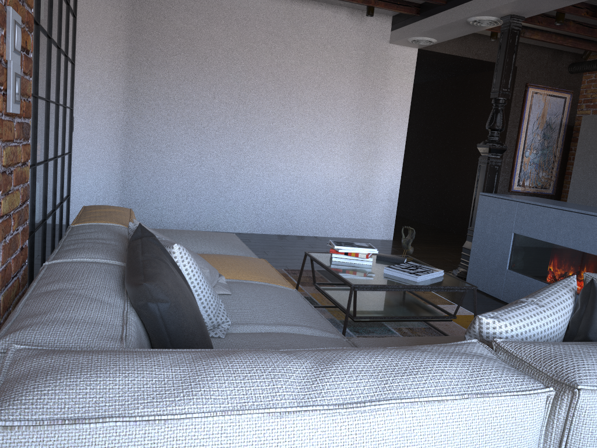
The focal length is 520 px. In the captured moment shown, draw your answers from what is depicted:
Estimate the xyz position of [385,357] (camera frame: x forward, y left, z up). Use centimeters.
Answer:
(105, -18, -26)

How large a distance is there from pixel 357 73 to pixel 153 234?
200 inches

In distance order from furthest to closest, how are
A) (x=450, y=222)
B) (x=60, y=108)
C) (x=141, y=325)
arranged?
(x=450, y=222) > (x=60, y=108) > (x=141, y=325)

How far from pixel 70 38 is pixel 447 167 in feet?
19.4

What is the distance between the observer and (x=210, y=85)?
5.72m

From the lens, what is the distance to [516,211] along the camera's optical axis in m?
4.07

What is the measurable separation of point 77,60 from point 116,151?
3.22 feet

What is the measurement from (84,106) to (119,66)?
0.56 m

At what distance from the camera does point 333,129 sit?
6.25 m

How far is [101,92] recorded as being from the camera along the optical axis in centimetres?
541

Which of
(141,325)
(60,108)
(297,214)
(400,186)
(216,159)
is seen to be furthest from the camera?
(400,186)

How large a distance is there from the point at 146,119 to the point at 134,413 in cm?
520

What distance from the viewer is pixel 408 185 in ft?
30.8

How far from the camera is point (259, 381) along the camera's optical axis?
0.90m

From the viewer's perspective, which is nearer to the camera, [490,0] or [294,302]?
[294,302]

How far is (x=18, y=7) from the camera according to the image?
55.0 inches

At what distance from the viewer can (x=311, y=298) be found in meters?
3.70

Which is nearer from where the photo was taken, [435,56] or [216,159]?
[216,159]

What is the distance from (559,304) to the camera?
1.46m

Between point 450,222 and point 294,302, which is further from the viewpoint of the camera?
point 450,222

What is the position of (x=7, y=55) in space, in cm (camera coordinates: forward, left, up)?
(129, 72, 43)

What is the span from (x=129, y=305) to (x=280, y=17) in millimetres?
5185

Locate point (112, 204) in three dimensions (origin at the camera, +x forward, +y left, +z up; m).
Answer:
(5.64, 2.03, 0.25)
